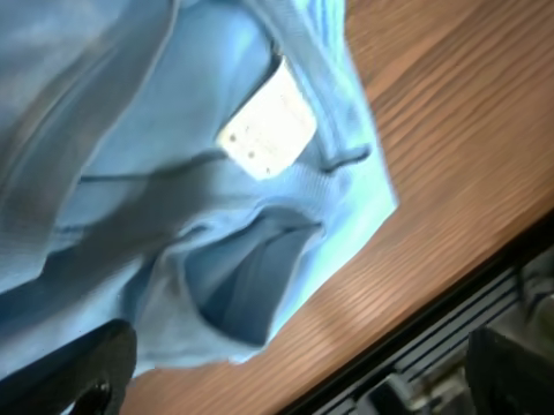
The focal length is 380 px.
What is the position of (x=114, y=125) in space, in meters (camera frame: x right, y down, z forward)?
(-0.054, -0.028, 0.130)

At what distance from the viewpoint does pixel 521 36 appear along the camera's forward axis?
219mm

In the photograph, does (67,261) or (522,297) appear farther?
(522,297)

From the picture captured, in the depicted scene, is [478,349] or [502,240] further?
[502,240]

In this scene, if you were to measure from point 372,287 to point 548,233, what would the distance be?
0.528 feet

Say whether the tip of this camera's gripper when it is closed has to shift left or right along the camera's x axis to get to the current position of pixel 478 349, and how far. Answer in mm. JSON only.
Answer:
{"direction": "right", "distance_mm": 42}

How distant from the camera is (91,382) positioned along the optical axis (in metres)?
0.079

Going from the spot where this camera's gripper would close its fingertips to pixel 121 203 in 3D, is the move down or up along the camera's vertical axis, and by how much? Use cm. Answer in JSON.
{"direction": "up", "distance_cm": 3.5}

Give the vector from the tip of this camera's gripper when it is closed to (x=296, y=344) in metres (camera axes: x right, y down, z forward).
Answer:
(0.008, 0.067, 0.182)

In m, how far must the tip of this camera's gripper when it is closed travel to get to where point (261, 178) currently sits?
0.077

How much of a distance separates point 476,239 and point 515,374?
0.251 meters

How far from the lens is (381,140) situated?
22.0cm

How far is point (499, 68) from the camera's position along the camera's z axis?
224 millimetres

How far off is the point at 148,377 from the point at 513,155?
29.6cm

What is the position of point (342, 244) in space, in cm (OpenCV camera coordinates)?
(3.6, 2.0, 20.2)

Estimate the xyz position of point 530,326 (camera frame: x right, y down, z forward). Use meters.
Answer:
(0.228, 0.108, 0.319)

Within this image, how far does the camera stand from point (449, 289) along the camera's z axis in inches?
12.36

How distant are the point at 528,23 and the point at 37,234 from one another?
27.7cm

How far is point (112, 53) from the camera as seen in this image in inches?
5.09

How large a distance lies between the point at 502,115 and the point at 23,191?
269mm

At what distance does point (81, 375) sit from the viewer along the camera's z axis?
2.98 inches

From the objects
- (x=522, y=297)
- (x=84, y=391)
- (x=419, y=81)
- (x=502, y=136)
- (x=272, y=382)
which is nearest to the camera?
(x=84, y=391)

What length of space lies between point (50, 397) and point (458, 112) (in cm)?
24.3

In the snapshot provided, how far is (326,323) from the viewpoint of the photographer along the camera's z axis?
0.278 metres

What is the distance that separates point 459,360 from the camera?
0.334 meters

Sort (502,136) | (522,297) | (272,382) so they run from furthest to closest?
1. (522,297)
2. (272,382)
3. (502,136)
